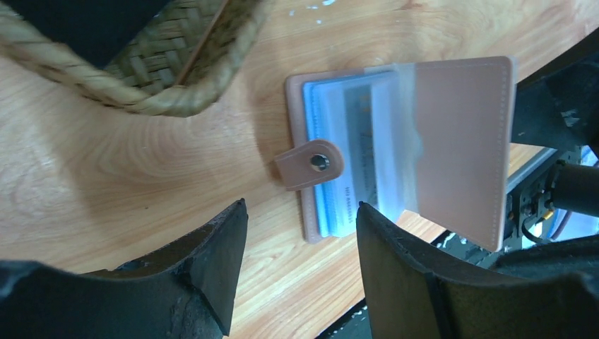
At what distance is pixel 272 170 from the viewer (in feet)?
0.569

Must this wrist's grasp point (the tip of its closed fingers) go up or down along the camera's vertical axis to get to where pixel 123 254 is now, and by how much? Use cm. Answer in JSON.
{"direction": "down", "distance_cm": 2.0}

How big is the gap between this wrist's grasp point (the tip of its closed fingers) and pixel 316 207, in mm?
39

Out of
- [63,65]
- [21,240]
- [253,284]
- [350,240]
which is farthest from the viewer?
[350,240]

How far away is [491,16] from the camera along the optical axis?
268 mm

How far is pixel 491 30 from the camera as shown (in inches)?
10.73

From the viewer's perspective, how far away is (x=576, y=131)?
167 mm

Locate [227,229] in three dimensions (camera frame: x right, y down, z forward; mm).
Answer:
(-27, 20, 107)

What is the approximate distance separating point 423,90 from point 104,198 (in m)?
0.171

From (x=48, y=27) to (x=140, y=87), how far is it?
0.034 metres

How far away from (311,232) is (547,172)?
37.2cm

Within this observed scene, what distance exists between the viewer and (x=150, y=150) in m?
0.136

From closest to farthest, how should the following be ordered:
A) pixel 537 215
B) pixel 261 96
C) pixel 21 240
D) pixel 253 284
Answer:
pixel 21 240, pixel 261 96, pixel 253 284, pixel 537 215

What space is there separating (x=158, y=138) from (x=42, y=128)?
41 millimetres

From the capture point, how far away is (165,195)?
143mm

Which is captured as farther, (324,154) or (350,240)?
(350,240)

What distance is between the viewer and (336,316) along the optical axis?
0.229 m

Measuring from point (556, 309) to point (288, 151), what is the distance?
0.440 ft

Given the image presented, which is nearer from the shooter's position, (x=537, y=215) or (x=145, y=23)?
(x=145, y=23)

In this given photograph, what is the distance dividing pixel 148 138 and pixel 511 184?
38.6 centimetres

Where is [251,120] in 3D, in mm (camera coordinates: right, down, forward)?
(-28, -27, 160)

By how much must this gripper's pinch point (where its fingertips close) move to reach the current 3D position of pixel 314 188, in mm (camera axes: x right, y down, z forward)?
(7, -8, 33)

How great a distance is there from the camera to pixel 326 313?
0.728 feet

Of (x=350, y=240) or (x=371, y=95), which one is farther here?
(x=350, y=240)

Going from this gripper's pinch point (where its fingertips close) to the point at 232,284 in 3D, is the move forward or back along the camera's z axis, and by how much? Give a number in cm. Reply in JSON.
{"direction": "back", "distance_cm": 3.3}

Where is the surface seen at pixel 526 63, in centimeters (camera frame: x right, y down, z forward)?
(23.7, -11.7, 32.2)

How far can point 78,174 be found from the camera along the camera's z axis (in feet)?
0.403
